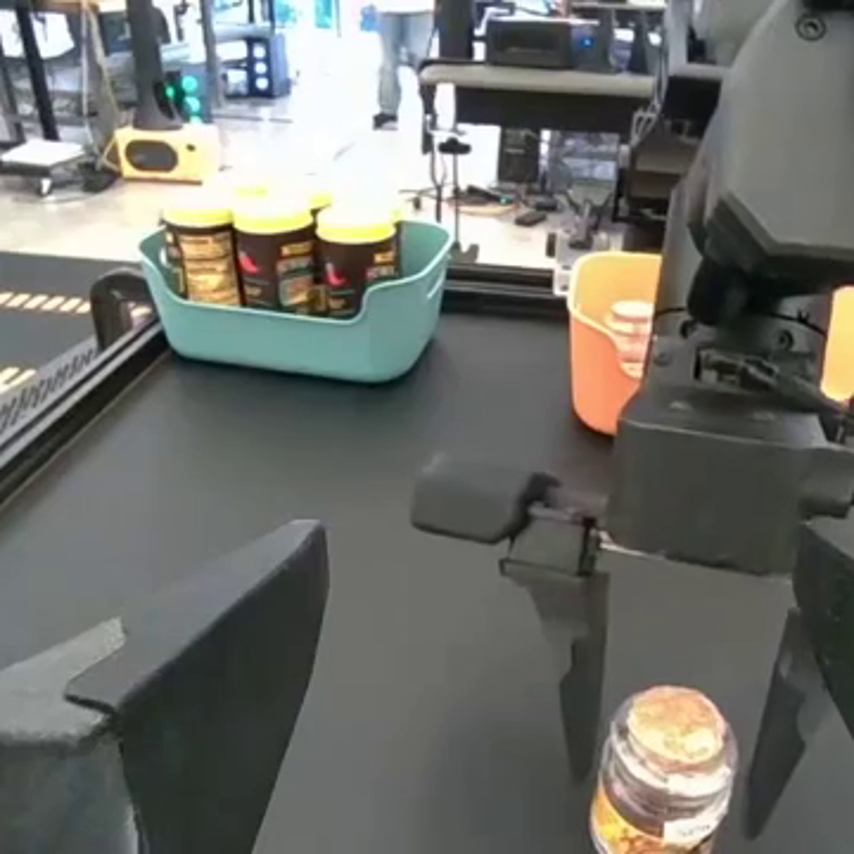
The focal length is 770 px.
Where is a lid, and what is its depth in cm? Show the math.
Location: (354, 224)
Opposite edges: (319, 224), (394, 224)
Span in the image = 394 - 319 = 75 px
Actual span ~ 4.9 cm
Distance = focal length * actual span / span in the image = 770 * 4.9 / 75 = 50.3 cm
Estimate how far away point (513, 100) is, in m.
0.96
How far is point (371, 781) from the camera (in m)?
0.28
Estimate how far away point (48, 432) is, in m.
0.44
